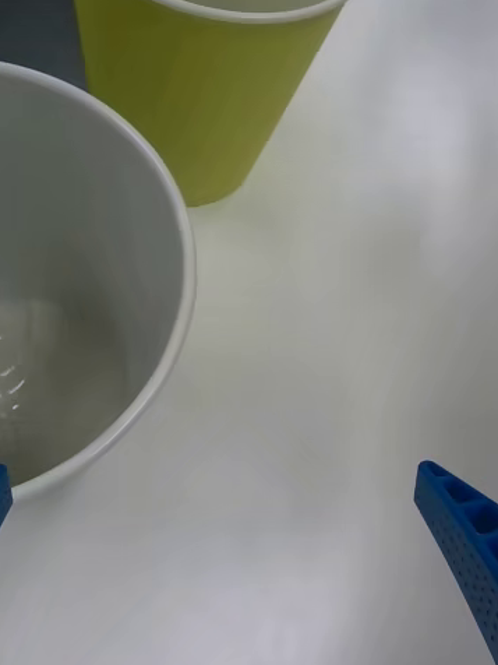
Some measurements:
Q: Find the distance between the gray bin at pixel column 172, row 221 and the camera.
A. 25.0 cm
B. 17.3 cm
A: A.
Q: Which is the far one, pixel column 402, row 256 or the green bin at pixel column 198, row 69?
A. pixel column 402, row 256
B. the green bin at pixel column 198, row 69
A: A.
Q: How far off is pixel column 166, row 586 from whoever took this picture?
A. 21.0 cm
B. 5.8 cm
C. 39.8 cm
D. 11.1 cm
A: C.
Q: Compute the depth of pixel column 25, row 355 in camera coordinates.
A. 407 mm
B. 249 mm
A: A.
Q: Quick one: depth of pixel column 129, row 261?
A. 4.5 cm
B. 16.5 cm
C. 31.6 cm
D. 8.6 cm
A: C.
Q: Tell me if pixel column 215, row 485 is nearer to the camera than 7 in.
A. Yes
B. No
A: B.
